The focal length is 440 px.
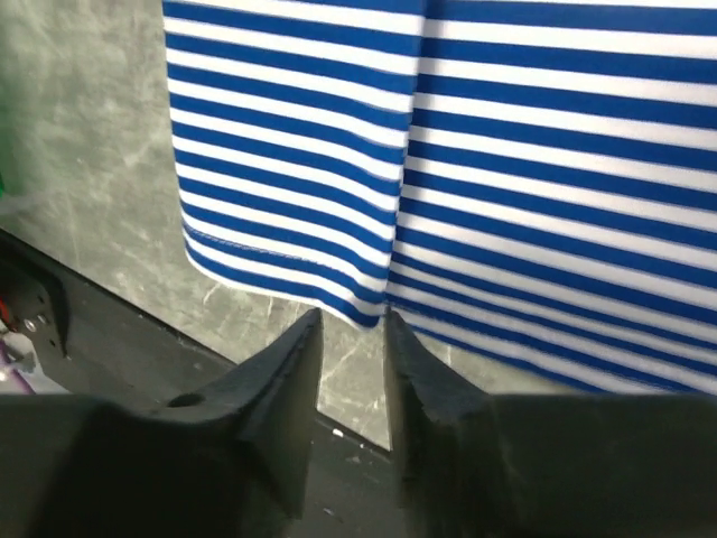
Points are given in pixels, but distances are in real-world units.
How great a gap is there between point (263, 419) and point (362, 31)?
0.353 feet

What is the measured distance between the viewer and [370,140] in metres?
0.135

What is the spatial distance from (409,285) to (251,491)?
10.7 cm

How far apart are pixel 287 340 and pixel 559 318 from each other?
87mm

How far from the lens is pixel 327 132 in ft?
0.472

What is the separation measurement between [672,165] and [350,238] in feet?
0.317

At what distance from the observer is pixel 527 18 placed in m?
0.111

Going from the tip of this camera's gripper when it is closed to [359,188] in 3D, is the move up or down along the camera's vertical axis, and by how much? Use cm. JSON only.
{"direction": "up", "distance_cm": 4.4}

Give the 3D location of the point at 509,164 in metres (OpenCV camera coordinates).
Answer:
(0.041, -0.030, 0.128)

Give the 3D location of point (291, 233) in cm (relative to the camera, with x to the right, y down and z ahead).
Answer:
(-2.9, -1.3, 16.9)

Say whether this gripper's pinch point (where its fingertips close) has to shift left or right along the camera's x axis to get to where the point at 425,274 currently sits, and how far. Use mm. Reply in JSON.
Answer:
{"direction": "right", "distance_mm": 26}

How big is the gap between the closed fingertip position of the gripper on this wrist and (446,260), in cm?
3.9

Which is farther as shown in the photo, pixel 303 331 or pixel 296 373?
pixel 303 331

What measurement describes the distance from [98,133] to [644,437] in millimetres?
246

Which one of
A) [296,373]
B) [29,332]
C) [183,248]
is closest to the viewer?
[296,373]

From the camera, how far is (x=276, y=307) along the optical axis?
0.202 metres

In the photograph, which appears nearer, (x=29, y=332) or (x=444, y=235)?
(x=444, y=235)

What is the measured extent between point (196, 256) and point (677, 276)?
6.91 inches

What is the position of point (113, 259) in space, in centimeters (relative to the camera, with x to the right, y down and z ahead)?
(-14.6, -0.4, 25.1)

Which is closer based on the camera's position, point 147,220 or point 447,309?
point 447,309

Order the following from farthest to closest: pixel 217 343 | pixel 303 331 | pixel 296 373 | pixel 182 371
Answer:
pixel 182 371
pixel 217 343
pixel 303 331
pixel 296 373

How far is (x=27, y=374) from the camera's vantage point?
1.249 feet

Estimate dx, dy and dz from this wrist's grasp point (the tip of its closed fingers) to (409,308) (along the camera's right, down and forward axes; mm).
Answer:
(21, -3, 18)

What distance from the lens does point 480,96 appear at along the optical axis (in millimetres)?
124

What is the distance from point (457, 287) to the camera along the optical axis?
0.506 ft

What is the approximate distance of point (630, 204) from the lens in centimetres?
11.8

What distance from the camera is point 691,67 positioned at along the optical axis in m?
0.101
